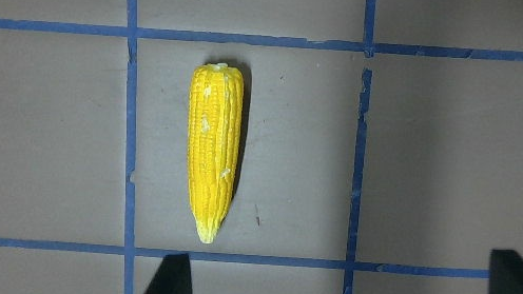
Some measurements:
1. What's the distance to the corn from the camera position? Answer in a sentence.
It's 43.8 cm away.
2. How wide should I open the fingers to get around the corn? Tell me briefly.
4.7 cm
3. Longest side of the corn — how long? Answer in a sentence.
My estimate is 17.8 cm.
